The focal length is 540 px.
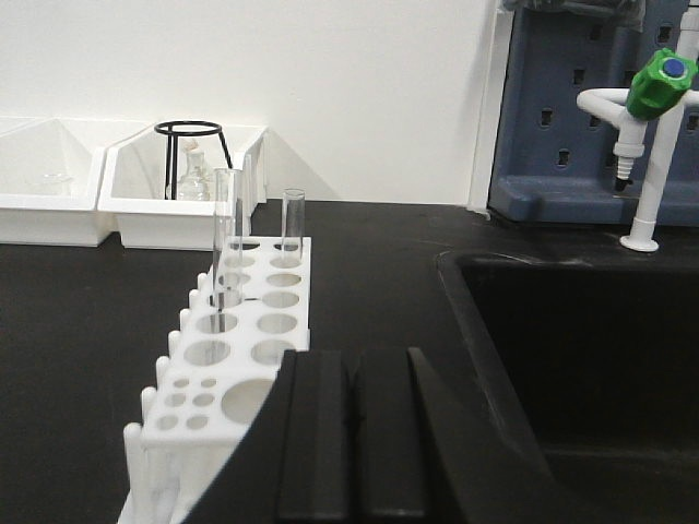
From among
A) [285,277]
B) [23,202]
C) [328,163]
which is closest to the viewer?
[285,277]

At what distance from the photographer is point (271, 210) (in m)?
0.79

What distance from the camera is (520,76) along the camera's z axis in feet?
2.47

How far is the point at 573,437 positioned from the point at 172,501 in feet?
1.96

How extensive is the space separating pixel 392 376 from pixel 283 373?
0.070ft

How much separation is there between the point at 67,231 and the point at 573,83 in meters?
0.68

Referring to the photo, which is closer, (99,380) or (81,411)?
(81,411)

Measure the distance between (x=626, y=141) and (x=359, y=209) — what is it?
39.3 centimetres

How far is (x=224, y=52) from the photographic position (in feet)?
2.52

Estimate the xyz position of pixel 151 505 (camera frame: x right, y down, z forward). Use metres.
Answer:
(-0.103, 0.137, 0.284)

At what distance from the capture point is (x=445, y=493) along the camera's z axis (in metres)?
0.07

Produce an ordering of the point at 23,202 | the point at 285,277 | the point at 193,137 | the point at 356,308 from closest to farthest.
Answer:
the point at 285,277 < the point at 356,308 < the point at 23,202 < the point at 193,137

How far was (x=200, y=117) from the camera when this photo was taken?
31.55 inches

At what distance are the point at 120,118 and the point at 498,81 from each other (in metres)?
0.55

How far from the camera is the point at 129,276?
0.58 m

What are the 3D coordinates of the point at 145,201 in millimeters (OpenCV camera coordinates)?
(-228, -48, 609)

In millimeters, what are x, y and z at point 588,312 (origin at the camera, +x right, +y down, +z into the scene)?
(292, 84, 665)

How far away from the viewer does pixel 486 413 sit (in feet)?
1.29

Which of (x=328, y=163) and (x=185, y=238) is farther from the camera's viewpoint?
(x=328, y=163)

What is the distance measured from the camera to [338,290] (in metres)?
0.57

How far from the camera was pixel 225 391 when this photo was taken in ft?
0.85

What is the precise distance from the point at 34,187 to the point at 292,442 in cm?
77.5

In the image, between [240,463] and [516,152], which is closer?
[240,463]
